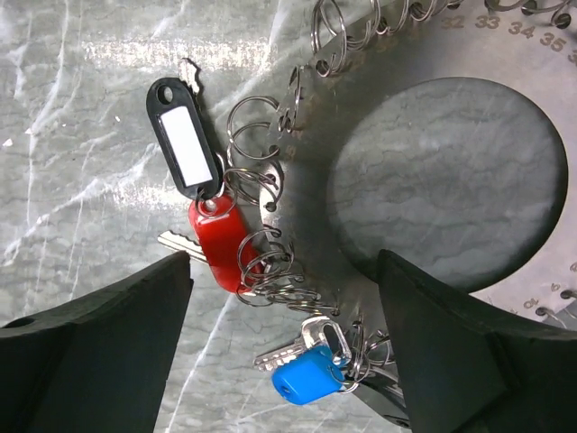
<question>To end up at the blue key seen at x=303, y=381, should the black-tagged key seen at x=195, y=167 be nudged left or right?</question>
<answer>right</answer>
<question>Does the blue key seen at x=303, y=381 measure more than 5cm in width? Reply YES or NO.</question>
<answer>NO</answer>
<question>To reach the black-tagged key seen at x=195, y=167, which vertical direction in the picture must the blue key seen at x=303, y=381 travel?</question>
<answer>up</answer>
